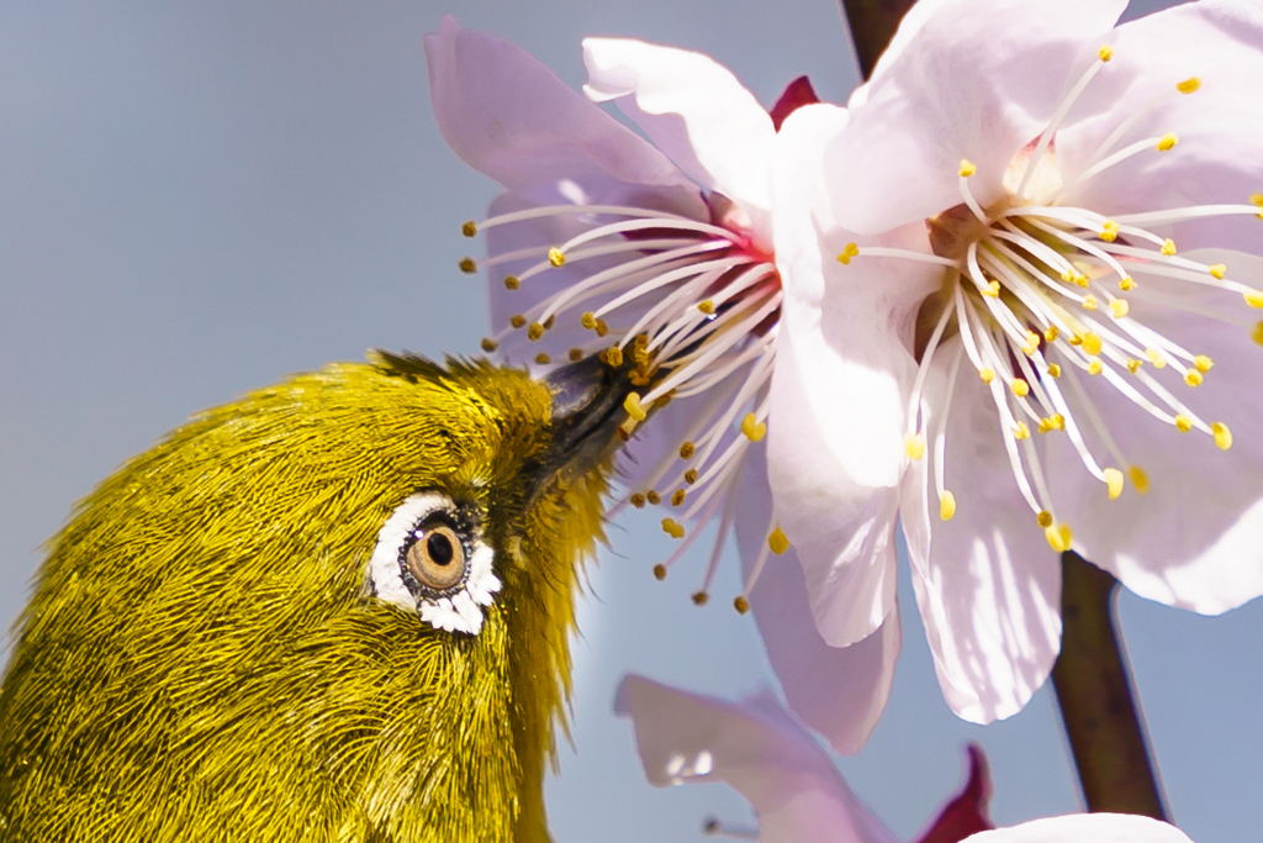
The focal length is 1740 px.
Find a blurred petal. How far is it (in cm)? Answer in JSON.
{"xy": [797, 638], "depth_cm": 7.0}
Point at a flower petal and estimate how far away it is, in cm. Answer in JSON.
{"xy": [836, 393], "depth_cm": 5.9}
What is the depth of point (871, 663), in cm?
6.7
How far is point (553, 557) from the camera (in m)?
0.067
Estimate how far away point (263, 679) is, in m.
0.060
